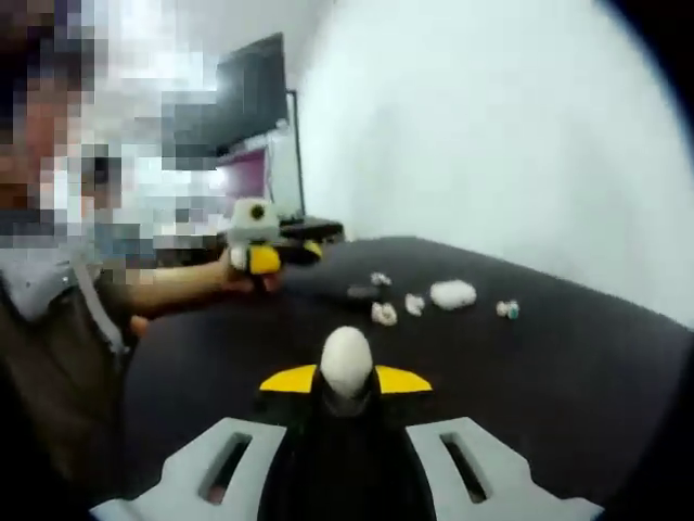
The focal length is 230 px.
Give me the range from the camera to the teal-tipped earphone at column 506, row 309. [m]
The teal-tipped earphone at column 506, row 309 sits about 0.222 metres away.
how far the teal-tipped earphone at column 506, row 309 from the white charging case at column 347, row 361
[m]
Around 0.224 metres, point to point.
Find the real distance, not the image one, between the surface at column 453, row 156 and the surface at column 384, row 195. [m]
Around 0.408 metres, point to point.
